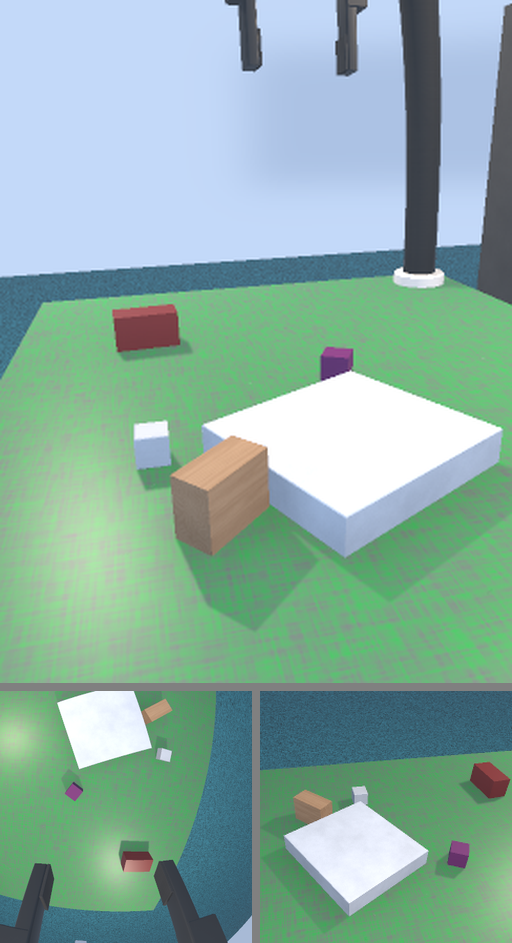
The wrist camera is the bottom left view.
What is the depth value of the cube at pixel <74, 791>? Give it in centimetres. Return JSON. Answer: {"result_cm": 38.3}
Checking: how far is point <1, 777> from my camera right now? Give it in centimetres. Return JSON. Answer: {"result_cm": 35.1}
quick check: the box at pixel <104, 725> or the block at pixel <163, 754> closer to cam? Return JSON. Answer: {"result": "box"}
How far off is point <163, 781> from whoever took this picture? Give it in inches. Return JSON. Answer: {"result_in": 18.0}
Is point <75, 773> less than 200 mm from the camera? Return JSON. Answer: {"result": false}
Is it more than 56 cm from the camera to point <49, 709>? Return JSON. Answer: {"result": false}
